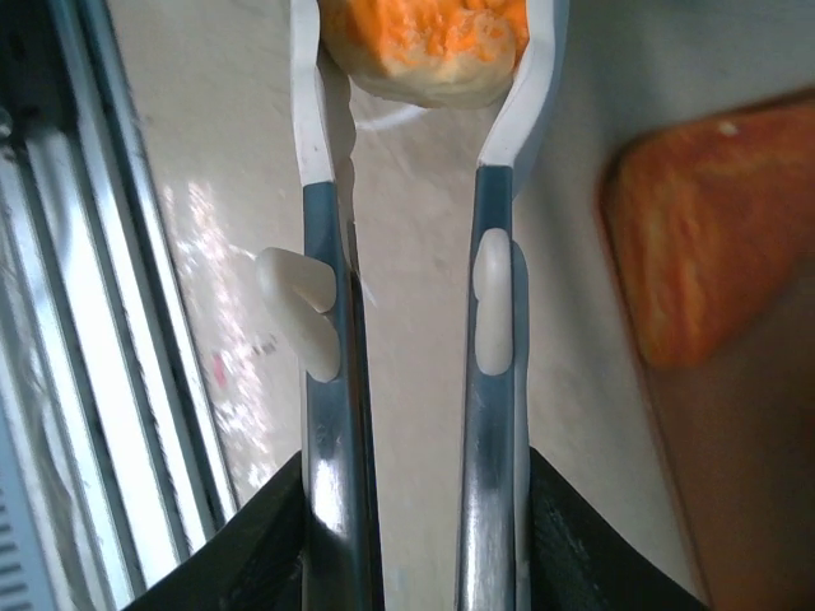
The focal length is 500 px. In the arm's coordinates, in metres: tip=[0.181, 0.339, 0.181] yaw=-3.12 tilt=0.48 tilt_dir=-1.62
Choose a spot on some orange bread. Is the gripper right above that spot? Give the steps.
Orange bread: pixel (708, 200)
Where the gripper would land: (404, 363)
Error right in the image ~ 0.136 m
Error up in the image ~ 0.076 m
Image right, in the arm's axes = (cos(yaw), sin(yaw)) = (cos(-3.12), sin(-3.12)) = (-1.000, -0.022)
Image up, in the arm's axes = (-sin(yaw), cos(yaw)) = (0.022, -1.000)
Move = error right * image right + error up * image up = 0.136 * (-1.000, -0.022) + 0.076 * (0.022, -1.000) = (-0.134, -0.079) m
Goal = tip + move = (0.181, 0.339) + (-0.134, -0.079) = (0.047, 0.260) m
Length of the move = sqrt((-0.134)**2 + (-0.079)**2) = 0.156 m
Lined up (within 0.02 m)? 0.156 >= 0.02, so no
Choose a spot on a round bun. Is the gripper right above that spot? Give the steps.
Round bun: pixel (431, 54)
Where the gripper would land: (404, 363)
Error right in the image ~ 0.006 m
Error up in the image ~ 0.089 m
Image right, in the arm's axes = (cos(yaw), sin(yaw)) = (cos(-3.12), sin(-3.12)) = (-1.000, -0.022)
Image up, in the arm's axes = (-sin(yaw), cos(yaw)) = (0.022, -1.000)
Move = error right * image right + error up * image up = 0.006 * (-1.000, -0.022) + 0.089 * (0.022, -1.000) = (-0.004, -0.089) m
Goal = tip + move = (0.181, 0.339) + (-0.004, -0.089) = (0.177, 0.250) m
Length of the move = sqrt((-0.004)**2 + (-0.089)**2) = 0.089 m
Lined up (within 0.02 m)? 0.089 >= 0.02, so no
